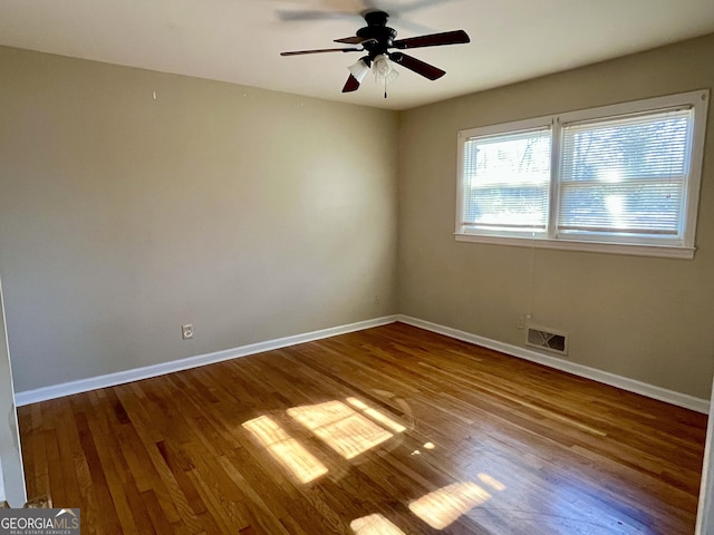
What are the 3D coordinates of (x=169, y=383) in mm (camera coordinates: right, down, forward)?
(-1568, 972, 3500)

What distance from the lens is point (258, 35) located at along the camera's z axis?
272 cm

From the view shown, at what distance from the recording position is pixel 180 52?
9.97 ft

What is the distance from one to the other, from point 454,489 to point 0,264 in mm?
3372

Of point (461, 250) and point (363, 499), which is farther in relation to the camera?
point (461, 250)

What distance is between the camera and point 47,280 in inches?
124

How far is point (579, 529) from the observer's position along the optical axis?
6.30 ft

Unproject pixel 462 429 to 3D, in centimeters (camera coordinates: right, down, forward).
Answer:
(70, 107, 278)

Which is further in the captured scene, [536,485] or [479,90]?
[479,90]

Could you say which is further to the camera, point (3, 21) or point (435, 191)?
point (435, 191)

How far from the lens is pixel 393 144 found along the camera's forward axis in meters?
5.06

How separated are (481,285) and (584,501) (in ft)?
8.12

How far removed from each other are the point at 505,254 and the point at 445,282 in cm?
82

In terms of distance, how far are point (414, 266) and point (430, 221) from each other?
0.61m

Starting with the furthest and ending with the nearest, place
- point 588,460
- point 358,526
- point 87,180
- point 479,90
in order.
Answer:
point 479,90 → point 87,180 → point 588,460 → point 358,526

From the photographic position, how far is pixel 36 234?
3088 mm

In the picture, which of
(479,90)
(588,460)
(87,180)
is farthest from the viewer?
(479,90)

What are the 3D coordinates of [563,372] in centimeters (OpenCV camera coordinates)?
(182, 93, 369)

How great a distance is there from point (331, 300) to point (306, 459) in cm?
240

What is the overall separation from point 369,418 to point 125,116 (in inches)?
118

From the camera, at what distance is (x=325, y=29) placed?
8.77 ft

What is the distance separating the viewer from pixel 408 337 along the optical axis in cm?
474

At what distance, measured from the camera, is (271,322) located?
4.32 m
